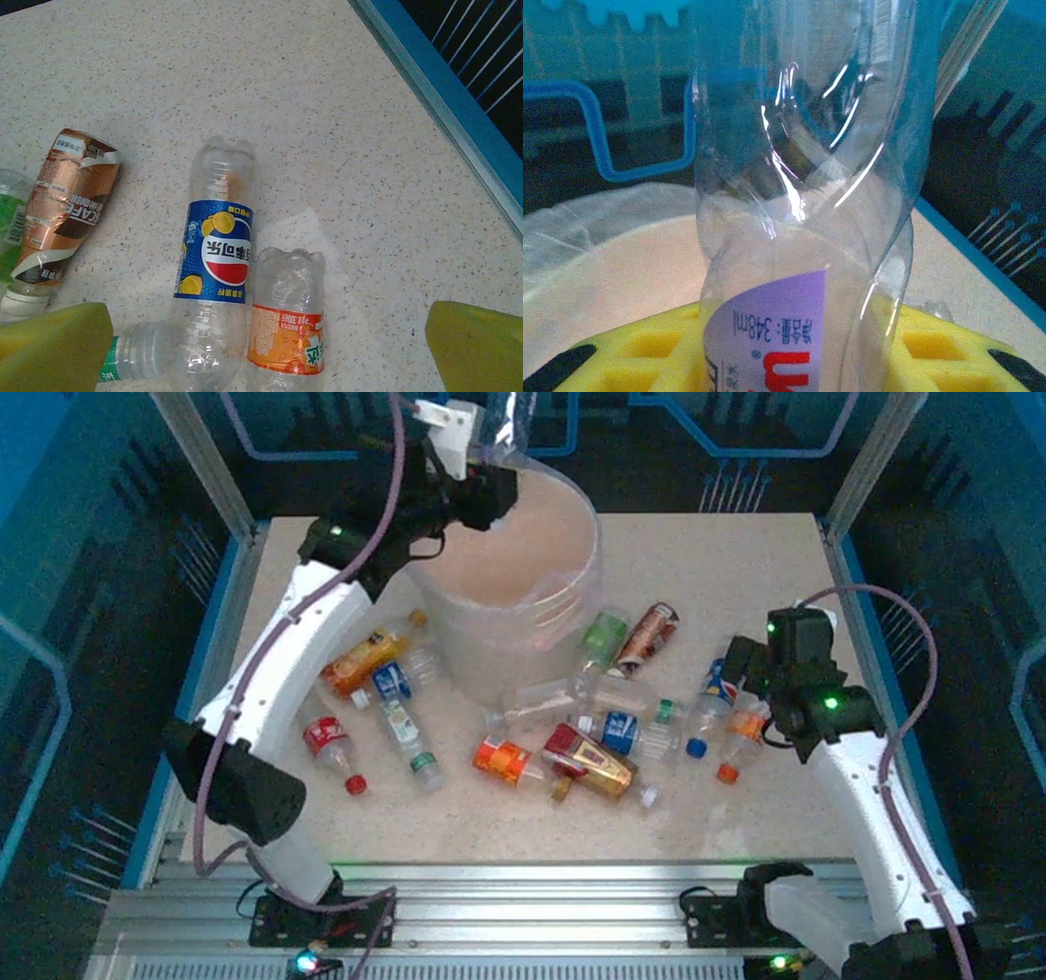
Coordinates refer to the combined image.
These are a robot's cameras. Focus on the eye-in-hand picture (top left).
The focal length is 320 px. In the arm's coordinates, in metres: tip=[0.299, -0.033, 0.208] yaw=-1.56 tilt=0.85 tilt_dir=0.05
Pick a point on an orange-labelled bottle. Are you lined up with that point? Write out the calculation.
Orange-labelled bottle: at (286, 327)
Spot straight below the gripper: (275, 325)
Offset right in the picture ≈ 0.008 m
Offset up in the picture ≈ -0.001 m
Picture right, in the arm's axes = (cos(yaw), sin(yaw)) = (cos(-1.56), sin(-1.56)) = (0.011, -1.000)
Picture up, in the arm's axes = (-sin(yaw), cos(yaw)) = (1.000, 0.011)
Move = offset right · picture right + offset up · picture up = 0.008 · (0.011, -1.000) + (-0.001) · (1.000, 0.011) = (-0.001, -0.008) m
New position = tip + move = (0.299, -0.033) + (-0.001, -0.008) = (0.298, -0.041) m
Distance to move = √((-0.001)² + (-0.008)²) = 0.008 m
Lined up (within 0.02 m)? 0.008 < 0.02, so yes
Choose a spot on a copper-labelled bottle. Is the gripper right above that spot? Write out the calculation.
Copper-labelled bottle: at (70, 204)
Spot straight below the gripper: (275, 325)
Offset right in the picture ≈ -0.175 m
Offset up in the picture ≈ 0.097 m
Picture right, in the arm's axes = (cos(yaw), sin(yaw)) = (cos(-1.56), sin(-1.56)) = (0.011, -1.000)
Picture up, in the arm's axes = (-sin(yaw), cos(yaw)) = (1.000, 0.011)
Move = offset right · picture right + offset up · picture up = -0.175 · (0.011, -1.000) + 0.097 · (1.000, 0.011) = (0.095, 0.176) m
New position = tip + move = (0.299, -0.033) + (0.095, 0.176) = (0.394, 0.143) m
Distance to move = √(0.095² + 0.176²) = 0.200 m
Lined up (within 0.02 m)? 0.200 ≥ 0.02, so no
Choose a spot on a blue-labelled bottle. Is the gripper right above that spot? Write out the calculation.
Blue-labelled bottle: at (217, 261)
Spot straight below the gripper: (275, 325)
Offset right in the picture ≈ -0.043 m
Offset up in the picture ≈ 0.044 m
Picture right, in the arm's axes = (cos(yaw), sin(yaw)) = (cos(-1.56), sin(-1.56)) = (0.011, -1.000)
Picture up, in the arm's axes = (-sin(yaw), cos(yaw)) = (1.000, 0.011)
Move = offset right · picture right + offset up · picture up = -0.043 · (0.011, -1.000) + 0.044 · (1.000, 0.011) = (0.044, 0.043) m
New position = tip + move = (0.299, -0.033) + (0.044, 0.043) = (0.343, 0.010) m
Distance to move = √(0.044² + 0.043²) = 0.062 m
Lined up (within 0.02 m)? 0.062 ≥ 0.02, so no
